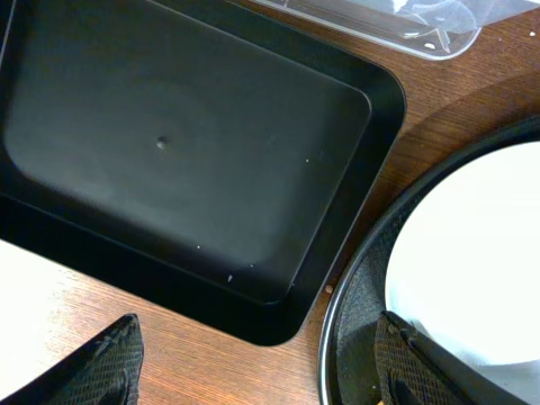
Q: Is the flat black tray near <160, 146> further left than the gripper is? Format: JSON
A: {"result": true}
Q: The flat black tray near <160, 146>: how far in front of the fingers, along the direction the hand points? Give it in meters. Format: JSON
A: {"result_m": 0.177}
